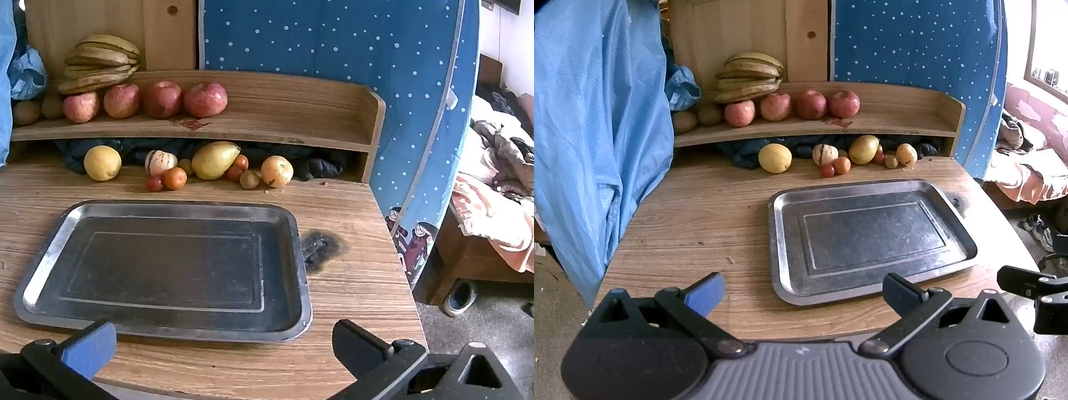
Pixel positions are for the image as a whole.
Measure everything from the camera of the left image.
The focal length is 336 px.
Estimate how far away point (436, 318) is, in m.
1.16
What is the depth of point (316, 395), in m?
0.22
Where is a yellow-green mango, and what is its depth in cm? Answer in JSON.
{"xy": [214, 160], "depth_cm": 44.8}
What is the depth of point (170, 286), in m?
0.32
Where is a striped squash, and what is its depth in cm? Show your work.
Pixel: (158, 163)
Edges: (145, 168), (172, 154)
Apparent span = sqrt((172 - 145)**2 + (168 - 154)**2) = 30 px
Physical span ~ 4.3 cm
Distance from the camera = focal length * physical span / apparent span = 336 * 4.3 / 30 = 48.2 cm
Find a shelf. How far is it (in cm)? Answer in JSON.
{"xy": [287, 113], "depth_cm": 51.7}
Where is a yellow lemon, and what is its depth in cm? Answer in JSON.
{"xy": [103, 163], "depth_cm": 46.6}
